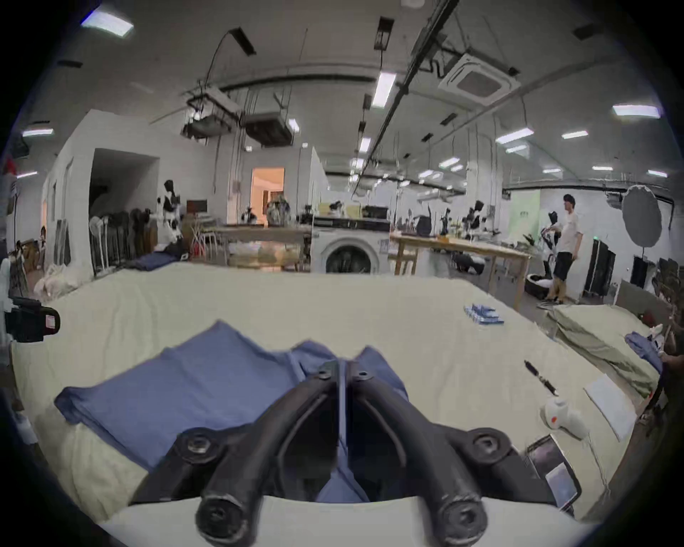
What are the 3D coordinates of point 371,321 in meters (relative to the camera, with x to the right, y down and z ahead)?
(0.088, 0.140, 0.580)

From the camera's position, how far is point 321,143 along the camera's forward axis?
773.1cm

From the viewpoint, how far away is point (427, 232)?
6.618ft

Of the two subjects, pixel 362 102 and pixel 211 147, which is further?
pixel 362 102

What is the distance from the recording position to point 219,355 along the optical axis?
359 millimetres

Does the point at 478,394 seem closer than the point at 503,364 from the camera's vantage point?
Yes

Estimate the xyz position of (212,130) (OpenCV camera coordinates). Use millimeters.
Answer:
(-3760, -4170, 4130)

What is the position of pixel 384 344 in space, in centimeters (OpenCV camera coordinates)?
(10.3, 17.3, 46.7)

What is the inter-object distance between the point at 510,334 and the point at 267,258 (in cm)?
192.8

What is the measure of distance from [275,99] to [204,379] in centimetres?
869.7

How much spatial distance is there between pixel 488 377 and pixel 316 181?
25.064ft

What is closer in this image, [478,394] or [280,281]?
[478,394]

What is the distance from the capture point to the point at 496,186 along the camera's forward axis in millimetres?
5037

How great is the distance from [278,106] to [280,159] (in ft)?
9.41

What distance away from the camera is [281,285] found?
816 mm

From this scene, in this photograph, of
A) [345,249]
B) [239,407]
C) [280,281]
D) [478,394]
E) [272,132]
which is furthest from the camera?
[272,132]

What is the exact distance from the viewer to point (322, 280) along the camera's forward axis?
3.048 ft

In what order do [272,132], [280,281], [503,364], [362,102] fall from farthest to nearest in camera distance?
[362,102]
[272,132]
[280,281]
[503,364]

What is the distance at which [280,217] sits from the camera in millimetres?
1687

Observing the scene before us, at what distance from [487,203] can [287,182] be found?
658.2cm

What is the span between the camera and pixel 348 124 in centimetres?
719.5

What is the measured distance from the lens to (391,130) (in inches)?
294.40

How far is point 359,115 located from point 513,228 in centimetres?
705.4
